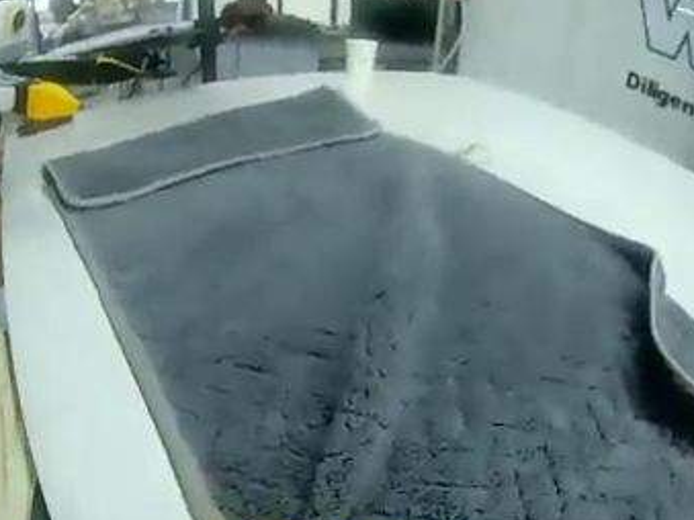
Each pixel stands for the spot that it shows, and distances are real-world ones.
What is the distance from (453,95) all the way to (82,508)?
87.3 cm

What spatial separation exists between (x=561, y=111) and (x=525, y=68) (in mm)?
1883

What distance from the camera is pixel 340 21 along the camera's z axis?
3.92 metres

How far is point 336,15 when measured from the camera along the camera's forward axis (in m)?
3.91

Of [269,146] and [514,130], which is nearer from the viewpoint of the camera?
[269,146]

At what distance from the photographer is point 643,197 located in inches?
17.76

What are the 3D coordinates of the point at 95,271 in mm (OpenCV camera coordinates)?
(-140, 2, 215)

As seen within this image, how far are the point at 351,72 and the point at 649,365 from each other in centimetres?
88.4

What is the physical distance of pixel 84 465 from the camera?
11.9cm

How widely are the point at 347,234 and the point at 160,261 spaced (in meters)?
0.11

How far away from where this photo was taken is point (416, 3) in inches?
114.89

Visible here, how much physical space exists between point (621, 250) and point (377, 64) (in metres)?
2.71

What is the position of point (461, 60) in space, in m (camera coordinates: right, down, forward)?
(0.804, -1.392, 2.700)

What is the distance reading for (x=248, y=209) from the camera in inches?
10.85

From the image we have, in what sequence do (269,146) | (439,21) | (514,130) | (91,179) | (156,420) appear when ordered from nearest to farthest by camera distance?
1. (156,420)
2. (91,179)
3. (269,146)
4. (514,130)
5. (439,21)

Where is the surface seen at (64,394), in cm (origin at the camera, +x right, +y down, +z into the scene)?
(-11.6, 5.2, 14.5)

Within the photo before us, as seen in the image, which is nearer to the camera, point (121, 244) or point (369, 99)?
point (121, 244)

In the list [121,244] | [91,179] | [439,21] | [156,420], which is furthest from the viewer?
[439,21]

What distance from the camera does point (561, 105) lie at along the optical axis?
2.42 m

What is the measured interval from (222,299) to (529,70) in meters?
2.89

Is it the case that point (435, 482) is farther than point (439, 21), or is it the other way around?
point (439, 21)

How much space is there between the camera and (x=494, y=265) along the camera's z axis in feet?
0.76

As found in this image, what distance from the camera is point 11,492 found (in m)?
0.18
